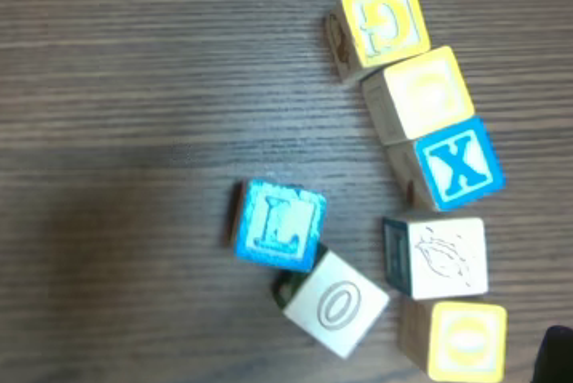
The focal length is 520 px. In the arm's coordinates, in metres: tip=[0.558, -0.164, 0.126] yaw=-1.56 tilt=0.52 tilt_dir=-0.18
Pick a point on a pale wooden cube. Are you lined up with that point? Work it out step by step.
Pale wooden cube: pixel (328, 298)
Going straight down, the gripper lands at: (219, 267)
Error right in the picture ≈ 0.039 m
Error up in the picture ≈ -0.007 m
Picture right, in the arm's axes = (cos(yaw), sin(yaw)) = (cos(-1.56), sin(-1.56)) = (0.011, -1.000)
Picture up, in the arm's axes = (-sin(yaw), cos(yaw)) = (1.000, 0.011)
Move = error right × picture right + error up × picture up = 0.039 × (0.011, -1.000) + (-0.007) × (1.000, 0.011) = (-0.007, -0.039) m
Goal = tip + move = (0.558, -0.164) + (-0.007, -0.039) = (0.551, -0.203) m
Length of the move = √((-0.007)² + (-0.039)²) = 0.040 m
Lined up (within 0.02 m)? 0.040 ≥ 0.02, so no
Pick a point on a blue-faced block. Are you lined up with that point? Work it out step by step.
Blue-faced block: pixel (279, 220)
Going straight down, the gripper lands at: (219, 267)
Error right in the picture ≈ 0.020 m
Error up in the picture ≈ 0.022 m
Picture right, in the arm's axes = (cos(yaw), sin(yaw)) = (cos(-1.56), sin(-1.56)) = (0.011, -1.000)
Picture up, in the arm's axes = (-sin(yaw), cos(yaw)) = (1.000, 0.011)
Move = error right × picture right + error up × picture up = 0.020 × (0.011, -1.000) + 0.022 × (1.000, 0.011) = (0.022, -0.020) m
Goal = tip + move = (0.558, -0.164) + (0.022, -0.020) = (0.580, -0.184) m
Length of the move = √(0.022² + (-0.020)²) = 0.030 m
Lined up (within 0.02 m)? 0.030 ≥ 0.02, so no
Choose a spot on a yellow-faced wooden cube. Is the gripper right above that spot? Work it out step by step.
Yellow-faced wooden cube: pixel (375, 26)
Going straight down, the gripper lands at: (219, 267)
Error right in the picture ≈ 0.057 m
Error up in the picture ≈ 0.095 m
Picture right, in the arm's axes = (cos(yaw), sin(yaw)) = (cos(-1.56), sin(-1.56)) = (0.011, -1.000)
Picture up, in the arm's axes = (-sin(yaw), cos(yaw)) = (1.000, 0.011)
Move = error right × picture right + error up × picture up = 0.057 × (0.011, -1.000) + 0.095 × (1.000, 0.011) = (0.096, -0.056) m
Goal = tip + move = (0.558, -0.164) + (0.096, -0.056) = (0.654, -0.220) m
Length of the move = √(0.096² + (-0.056)²) = 0.111 m
Lined up (within 0.02 m)? 0.111 ≥ 0.02, so no
